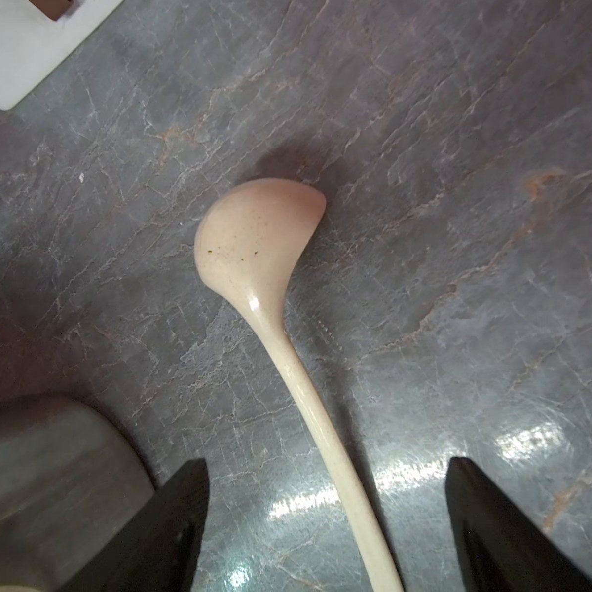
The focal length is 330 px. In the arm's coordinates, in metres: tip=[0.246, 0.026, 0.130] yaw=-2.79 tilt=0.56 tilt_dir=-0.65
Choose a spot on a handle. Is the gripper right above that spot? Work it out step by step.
Handle: at (373, 545)
Where the gripper would land: (387, 375)
Gap right in the image ≈ -0.007 m
Gap up in the image ≈ -0.098 m
Image right, in the arm's axes = (cos(yaw), sin(yaw)) = (cos(-2.79), sin(-2.79)) = (-0.939, -0.344)
Image up, in the arm's axes = (-sin(yaw), cos(yaw)) = (0.344, -0.939)
Move = gap right × image right + gap up × image up = -0.007 × (-0.939, -0.344) + (-0.098) × (0.344, -0.939) = (-0.027, 0.094) m
Target = tip + move = (0.246, 0.026) + (-0.027, 0.094) = (0.219, 0.120) m
Length of the move = √((-0.027)² + 0.094²) = 0.098 m
Lined up (within 0.02 m)? 0.098 ≥ 0.02, so no
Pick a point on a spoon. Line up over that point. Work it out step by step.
Spoon: at (257, 227)
Where the gripper would land: (387, 375)
Gap right in the image ≈ -0.060 m
Gap up in the image ≈ 0.082 m
Image right, in the arm's axes = (cos(yaw), sin(yaw)) = (cos(-2.79), sin(-2.79)) = (-0.939, -0.344)
Image up, in the arm's axes = (-sin(yaw), cos(yaw)) = (0.344, -0.939)
Move = gap right × image right + gap up × image up = -0.060 × (-0.939, -0.344) + 0.082 × (0.344, -0.939) = (0.085, -0.056) m
Target = tip + move = (0.246, 0.026) + (0.085, -0.056) = (0.331, -0.030) m
Length of the move = √(0.085² + (-0.056)²) = 0.102 m
Lined up before the move (within 0.02 m)? 0.102 ≥ 0.02, so no
